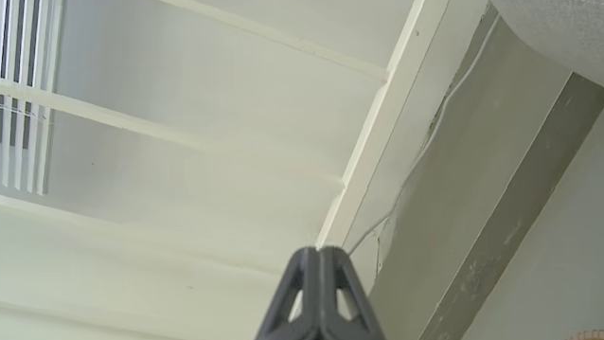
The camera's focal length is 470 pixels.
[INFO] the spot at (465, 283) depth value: 77.1 cm
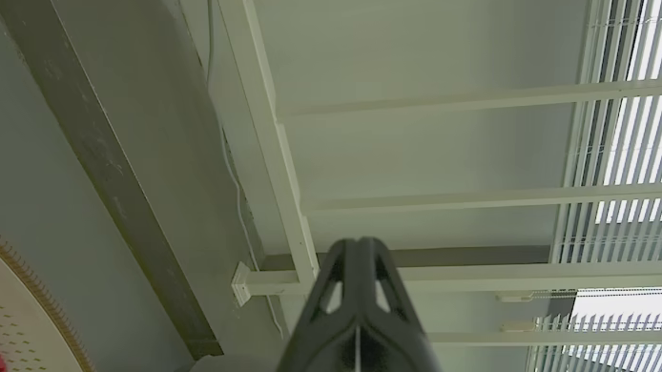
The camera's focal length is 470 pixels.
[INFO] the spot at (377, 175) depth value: 110.8 cm
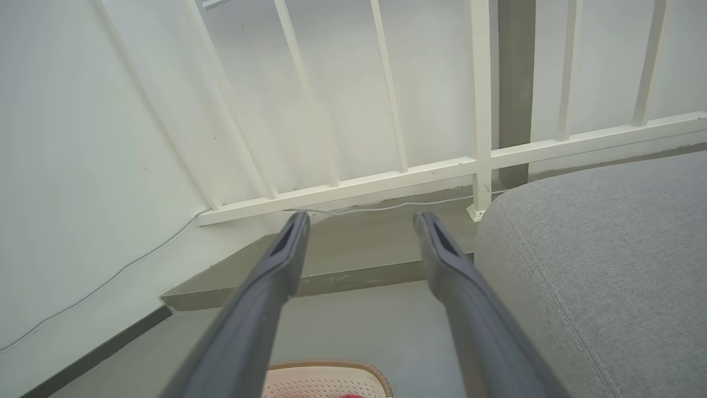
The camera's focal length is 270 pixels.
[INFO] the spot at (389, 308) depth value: 69.6 cm
